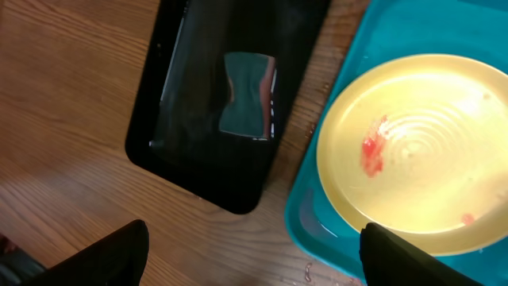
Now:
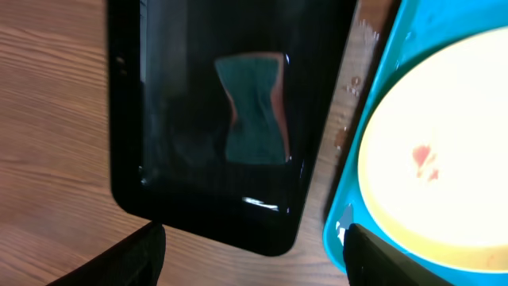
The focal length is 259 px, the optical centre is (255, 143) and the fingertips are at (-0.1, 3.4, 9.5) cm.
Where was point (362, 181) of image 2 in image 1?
[320, 163]
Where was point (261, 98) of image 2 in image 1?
[252, 85]
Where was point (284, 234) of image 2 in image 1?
[250, 195]
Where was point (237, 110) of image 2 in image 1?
[234, 91]
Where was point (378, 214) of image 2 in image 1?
[331, 194]
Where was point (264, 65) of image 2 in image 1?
[259, 61]
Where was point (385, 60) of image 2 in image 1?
[345, 72]
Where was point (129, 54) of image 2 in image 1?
[166, 43]
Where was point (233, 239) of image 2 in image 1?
[211, 197]
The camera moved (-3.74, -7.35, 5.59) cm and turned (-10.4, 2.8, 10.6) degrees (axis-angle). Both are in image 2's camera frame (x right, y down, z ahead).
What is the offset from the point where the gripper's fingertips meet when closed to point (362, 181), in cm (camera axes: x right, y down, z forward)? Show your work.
Match in image 1: (320, 163)
Lens distortion: small
Without the rotation = (320, 163) rotated by (10.4, -2.8, -10.6) degrees = (305, 105)
Shift in y = 105 - 181 = -76 px
Pixels from centre = 105 - 143 = -38 px
Depth = (focal length * move down - pixels from centre * move ahead) / shift = (259 * (-7.35) - (-38) * 5.59) / (-76) = (-1903.65 - (-212.42)) / (-76) = -1691.23 / (-76) = 22.3 cm
Right of the camera = (x - centre x) * depth / focal length = (362 - 255) * 22.3 / 259 = 9.2 cm
Down from the camera = (y - centre y) * depth / focal length = (181 - 143) * 22.3 / 259 = 3.3 cm
From the fingertips = (right, down, depth) - fingertips = (9.2, 3.3, 22.3) - (-0.1, 3.4, 9.5) = (9.3, -0.1, 12.8) cm
Is that point where the fingertips would close? no
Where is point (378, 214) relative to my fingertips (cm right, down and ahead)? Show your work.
Match in image 1: (331, 194)
Lens distortion: small
Without the rotation = (331, 194) rotated by (10.4, -2.8, -10.6) degrees = (320, 133)
Shift in y = 133 - 214 = -81 px
Pixels from centre = 133 - 143 = -10 px
Depth = (focal length * move down - pixels from centre * move ahead) / shift = (259 * (-7.35) - (-10) * 5.59) / (-81) = (-1903.65 - (-55.9)) / (-81) = -1847.75 / (-81) = 22.8 cm
Right of the camera = (x - centre x) * depth / focal length = (378 - 255) * 22.8 / 259 = 10.8 cm
Down from the camera = (y - centre y) * depth / focal length = (214 - 143) * 22.8 / 259 = 6.3 cm
From the fingertips = (right, down, depth) - fingertips = (10.8, 6.3, 22.8) - (-0.1, 3.4, 9.5) = (10.9, 2.9, 13.3) cm
Is that point where the fingertips would close? no
